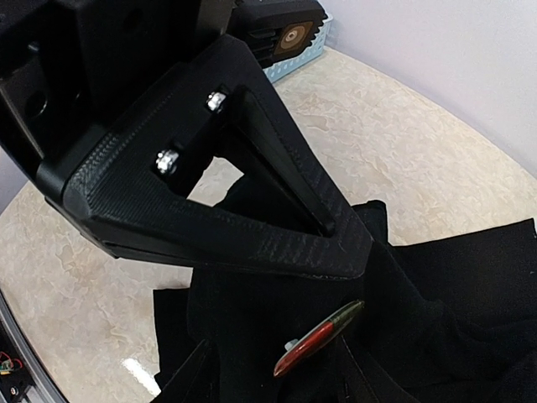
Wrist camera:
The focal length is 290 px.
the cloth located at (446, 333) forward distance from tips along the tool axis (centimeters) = 11
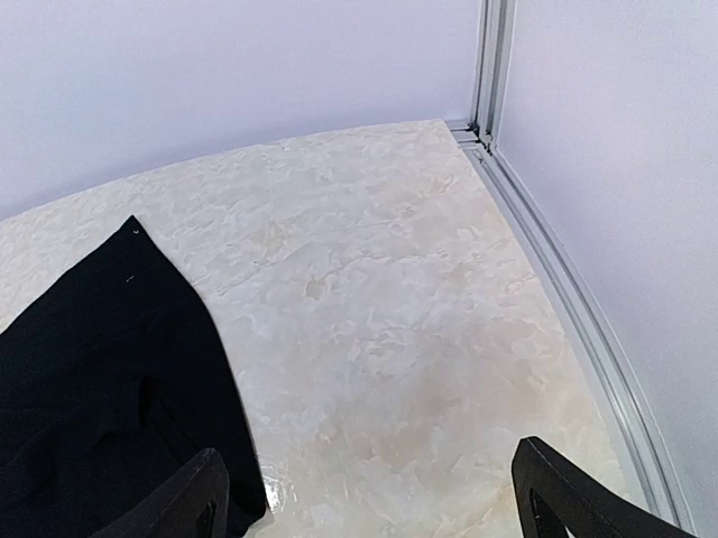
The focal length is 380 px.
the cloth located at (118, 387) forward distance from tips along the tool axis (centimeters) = 11
